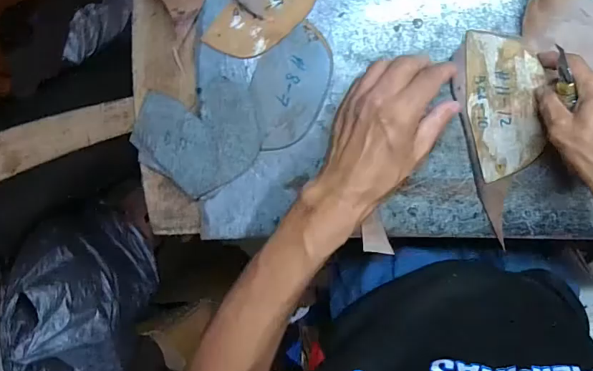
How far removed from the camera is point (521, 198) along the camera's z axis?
0.400 m

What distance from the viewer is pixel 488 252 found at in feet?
1.638

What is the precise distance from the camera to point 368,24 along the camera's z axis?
40.3 centimetres

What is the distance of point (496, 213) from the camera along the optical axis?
0.407 m

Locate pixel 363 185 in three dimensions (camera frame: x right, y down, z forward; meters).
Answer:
(0.051, 0.000, 0.332)

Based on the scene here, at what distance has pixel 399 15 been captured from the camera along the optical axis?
15.49 inches

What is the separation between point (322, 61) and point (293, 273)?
0.206 metres

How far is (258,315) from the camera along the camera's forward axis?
335mm

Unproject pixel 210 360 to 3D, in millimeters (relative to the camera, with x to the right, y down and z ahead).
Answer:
(-75, 132, 327)

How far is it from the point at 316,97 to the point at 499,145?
184mm

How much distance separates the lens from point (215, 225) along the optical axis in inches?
19.06

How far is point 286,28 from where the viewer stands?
0.417m

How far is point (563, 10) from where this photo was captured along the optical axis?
0.341 m

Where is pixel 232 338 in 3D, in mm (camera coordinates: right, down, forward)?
(-55, 116, 332)
